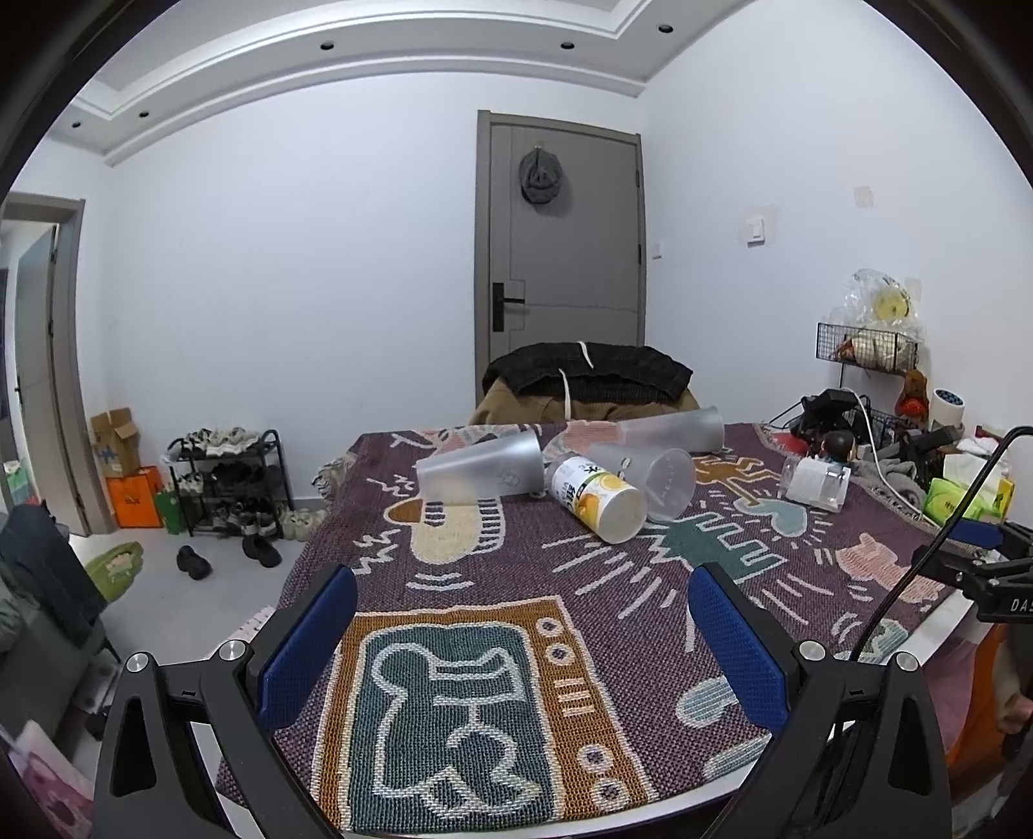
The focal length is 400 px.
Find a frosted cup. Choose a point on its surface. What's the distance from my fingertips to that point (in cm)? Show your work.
Where the fingertips would meet: at (519, 551), depth ≈ 13.1 cm
Frosted cup: at (500, 467), depth ≈ 47.7 cm
Forward = object depth - fingertip depth = 47.7 - 13.1 = 34.6 cm
Right of the fingertips ≈ -2.3 cm
Down from the fingertips ≈ -1.1 cm
Straight-line distance = √(forward² + right² + down²) = √(34.6² + (-2.3)² + (-1.1)²) = 34.7 cm
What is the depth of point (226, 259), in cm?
140.9
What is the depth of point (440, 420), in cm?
191.4
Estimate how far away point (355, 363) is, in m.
1.74
